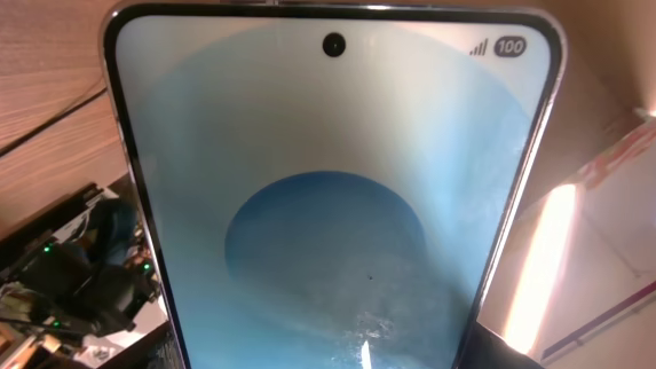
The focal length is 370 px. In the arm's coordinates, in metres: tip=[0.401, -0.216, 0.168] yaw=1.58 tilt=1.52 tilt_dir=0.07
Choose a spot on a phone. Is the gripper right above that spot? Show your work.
Phone: pixel (332, 125)
Spot straight below the gripper: above the image
Error right in the image ≈ 0.043 m
Error up in the image ≈ 0.012 m, ignoring height (the point only appears below the landing spot because of the viewpoint)
Image right, in the arm's axes = (cos(yaw), sin(yaw)) = (cos(1.58), sin(1.58)) = (-0.009, 1.000)
Image up, in the arm's axes = (-sin(yaw), cos(yaw)) = (-1.000, -0.009)
Move = error right × image right + error up × image up = 0.043 × (-0.009, 1.000) + 0.012 × (-1.000, -0.009) = (-0.012, 0.043) m
Goal = tip + move = (0.401, -0.216) + (-0.012, 0.043) = (0.389, -0.173) m
Length of the move = √((-0.012)² + 0.043²) = 0.045 m
Lined up (within 0.02 m)? 0.045 ≥ 0.02, so no
